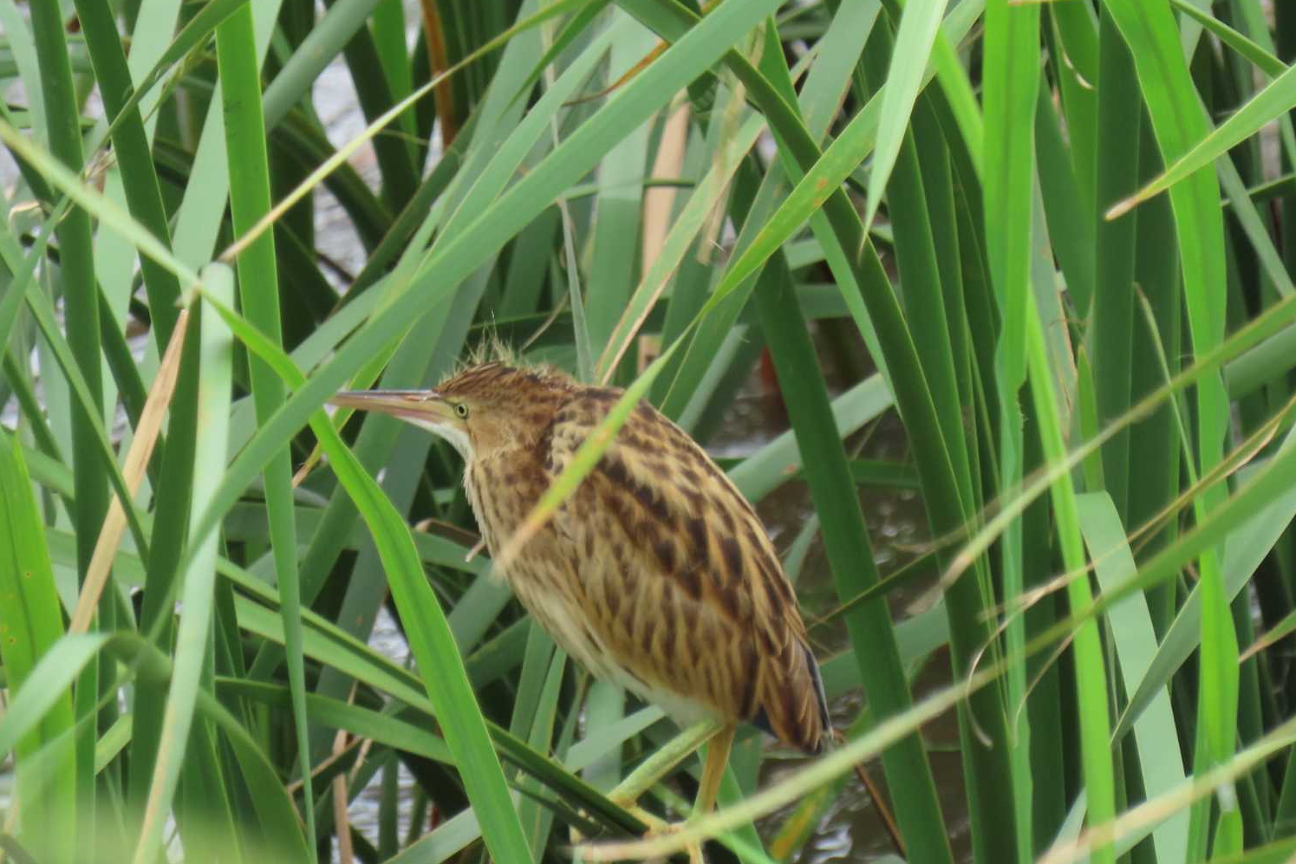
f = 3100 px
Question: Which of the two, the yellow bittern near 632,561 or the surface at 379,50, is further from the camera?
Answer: surface at 379,50

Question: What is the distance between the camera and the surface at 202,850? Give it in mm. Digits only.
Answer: 1039

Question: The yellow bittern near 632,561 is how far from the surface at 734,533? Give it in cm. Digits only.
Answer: 4.4

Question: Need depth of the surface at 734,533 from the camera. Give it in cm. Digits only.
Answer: 130.1

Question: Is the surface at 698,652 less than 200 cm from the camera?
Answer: yes

